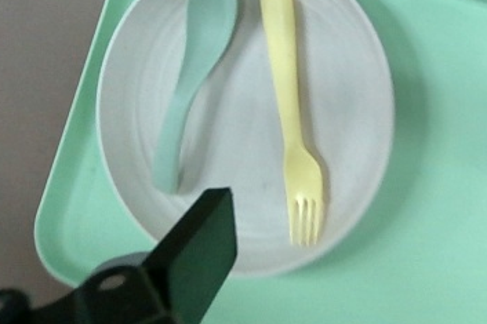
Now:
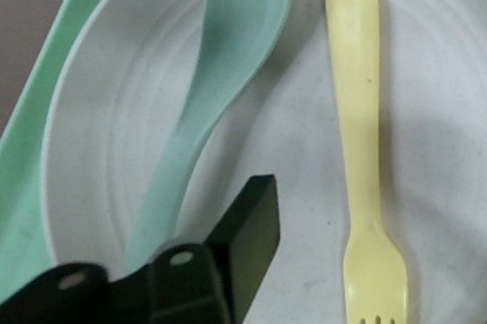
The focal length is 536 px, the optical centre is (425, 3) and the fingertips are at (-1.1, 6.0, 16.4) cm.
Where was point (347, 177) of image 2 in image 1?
[280, 117]
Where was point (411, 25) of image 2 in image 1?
[315, 17]
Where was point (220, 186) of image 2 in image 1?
[205, 129]
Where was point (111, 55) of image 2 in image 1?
[132, 52]
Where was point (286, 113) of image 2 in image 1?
[243, 79]
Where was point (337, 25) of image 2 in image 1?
[268, 22]
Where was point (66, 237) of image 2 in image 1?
[116, 168]
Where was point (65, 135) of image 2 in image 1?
[109, 105]
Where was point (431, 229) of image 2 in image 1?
[334, 144]
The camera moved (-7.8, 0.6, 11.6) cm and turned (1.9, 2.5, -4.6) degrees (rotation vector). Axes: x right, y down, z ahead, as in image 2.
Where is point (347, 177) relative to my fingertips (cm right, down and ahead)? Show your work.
Same point in image 1: (280, 117)
Lens distortion: small
Corrected for the turn = (280, 117) rotated by (-1.9, -2.5, 4.6) degrees = (244, 124)
Parallax in x = 244 - 347 = -103 px
Pixels from centre = 244 - 425 = -181 px
Depth = (focal length · move right - pixels from centre · move ahead) / parallax = (536 · (-7.8) - (-181) · 11.6) / (-103) = (-4180.8 - (-2099.6)) / (-103) = -2081.2 / (-103) = 20.2 cm
Right of the camera = (x - centre x) · depth / focal length = (347 - 425) · 20.2 / 536 = -2.9 cm
Down from the camera = (y - centre y) · depth / focal length = (177 - 3) · 20.2 / 536 = 6.6 cm
From the fingertips = (right, down, depth) - fingertips = (-2.9, 6.6, 20.2) - (-1.1, 6.0, 16.4) = (-1.8, 0.6, 3.8) cm
Would closing now pinch that exact spot? no
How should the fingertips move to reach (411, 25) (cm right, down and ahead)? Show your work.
Same point in image 1: (315, 17)
Lens distortion: small
Corrected for the turn = (315, 17) rotated by (-1.9, -2.5, 4.6) degrees = (289, 25)
Parallax in x = 289 - 411 = -122 px
Pixels from centre = 289 - 425 = -136 px
Depth = (focal length · move right - pixels from centre · move ahead) / parallax = (536 · (-7.8) - (-136) · 11.6) / (-122) = (-4180.8 - (-1577.6)) / (-122) = -2603.2 / (-122) = 21.3 cm
Right of the camera = (x - centre x) · depth / focal length = (411 - 425) · 21.3 / 536 = -0.6 cm
Down from the camera = (y - centre y) · depth / focal length = (25 - 3) · 21.3 / 536 = 0.9 cm
From the fingertips = (right, down, depth) - fingertips = (-0.6, 0.9, 21.3) - (-1.1, 6.0, 16.4) = (0.5, -5.1, 4.9) cm
Would closing now pinch that exact spot? no
